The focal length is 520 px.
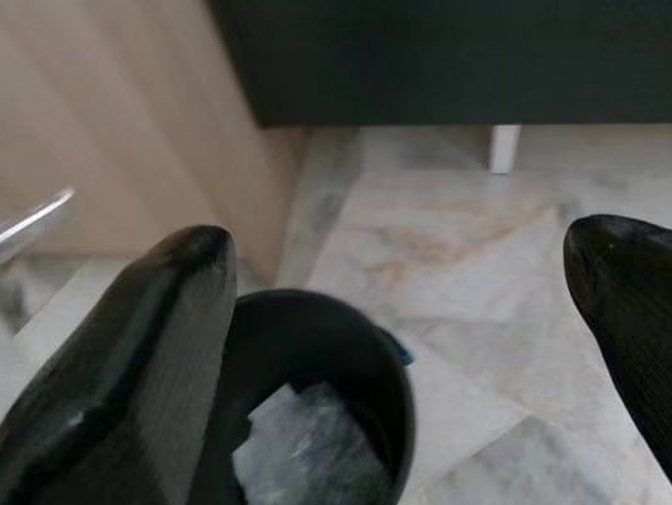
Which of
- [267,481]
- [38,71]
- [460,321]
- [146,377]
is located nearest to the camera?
[146,377]

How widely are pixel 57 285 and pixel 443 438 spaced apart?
775mm

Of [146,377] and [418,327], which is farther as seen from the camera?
[418,327]

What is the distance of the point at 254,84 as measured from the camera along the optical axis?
2.352 feet

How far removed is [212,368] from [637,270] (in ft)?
0.226

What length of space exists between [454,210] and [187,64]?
1.662 ft

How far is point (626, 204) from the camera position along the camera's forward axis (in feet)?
2.784

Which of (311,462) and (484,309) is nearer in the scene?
(311,462)

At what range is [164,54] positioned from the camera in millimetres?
568

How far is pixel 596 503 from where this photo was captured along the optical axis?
64.0 cm

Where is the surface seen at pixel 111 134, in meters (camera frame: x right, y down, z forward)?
(-0.258, -0.136, 0.599)

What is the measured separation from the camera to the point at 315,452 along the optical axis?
0.698 metres

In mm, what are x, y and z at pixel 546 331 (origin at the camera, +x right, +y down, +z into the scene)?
(326, 122, 775)

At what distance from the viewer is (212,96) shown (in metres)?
0.679

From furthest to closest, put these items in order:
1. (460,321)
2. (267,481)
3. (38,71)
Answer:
1. (460,321)
2. (267,481)
3. (38,71)

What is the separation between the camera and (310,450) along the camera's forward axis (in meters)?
0.699

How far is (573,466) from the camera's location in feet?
2.194

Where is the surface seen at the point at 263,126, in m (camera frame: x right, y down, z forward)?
(-0.110, -0.191, 0.786)

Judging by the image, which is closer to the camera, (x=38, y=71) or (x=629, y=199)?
(x=38, y=71)

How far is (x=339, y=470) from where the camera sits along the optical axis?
0.685m

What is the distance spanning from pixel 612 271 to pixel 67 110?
61.9cm

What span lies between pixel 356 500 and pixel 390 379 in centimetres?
22.5

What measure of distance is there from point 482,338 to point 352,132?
491 millimetres
